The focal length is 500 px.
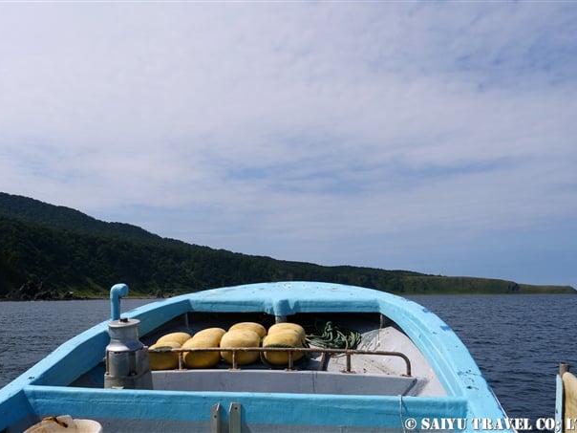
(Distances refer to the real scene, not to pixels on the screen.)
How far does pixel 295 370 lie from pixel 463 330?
43.3 metres

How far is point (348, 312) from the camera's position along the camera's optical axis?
7781 mm

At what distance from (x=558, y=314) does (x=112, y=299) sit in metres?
83.2

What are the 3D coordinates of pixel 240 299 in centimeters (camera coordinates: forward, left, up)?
(788, 76, -132)

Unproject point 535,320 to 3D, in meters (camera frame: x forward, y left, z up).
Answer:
(60.56, -29.47, -12.48)

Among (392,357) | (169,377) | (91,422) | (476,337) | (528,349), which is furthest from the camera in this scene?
(476,337)

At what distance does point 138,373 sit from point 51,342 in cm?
3611

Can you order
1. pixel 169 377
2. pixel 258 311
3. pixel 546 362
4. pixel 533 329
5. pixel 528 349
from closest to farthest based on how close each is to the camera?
pixel 169 377 < pixel 258 311 < pixel 546 362 < pixel 528 349 < pixel 533 329

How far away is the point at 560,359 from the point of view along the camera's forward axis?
28.8 meters

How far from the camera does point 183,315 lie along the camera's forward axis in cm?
796

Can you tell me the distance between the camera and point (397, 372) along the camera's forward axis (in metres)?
6.04

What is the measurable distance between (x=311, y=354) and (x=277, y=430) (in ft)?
10.1

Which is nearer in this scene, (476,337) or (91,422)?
(91,422)

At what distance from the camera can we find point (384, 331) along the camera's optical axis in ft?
24.9

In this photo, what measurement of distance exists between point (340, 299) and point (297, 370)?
2.20 m

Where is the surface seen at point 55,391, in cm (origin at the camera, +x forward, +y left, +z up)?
(382, 180, -136)

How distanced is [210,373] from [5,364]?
2630cm

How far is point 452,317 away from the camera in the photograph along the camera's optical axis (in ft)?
204

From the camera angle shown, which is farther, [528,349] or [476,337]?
[476,337]

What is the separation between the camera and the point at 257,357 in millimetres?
5975

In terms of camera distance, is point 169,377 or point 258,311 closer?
point 169,377

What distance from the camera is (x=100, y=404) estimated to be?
3.75m

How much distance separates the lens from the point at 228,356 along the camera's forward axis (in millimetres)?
5795
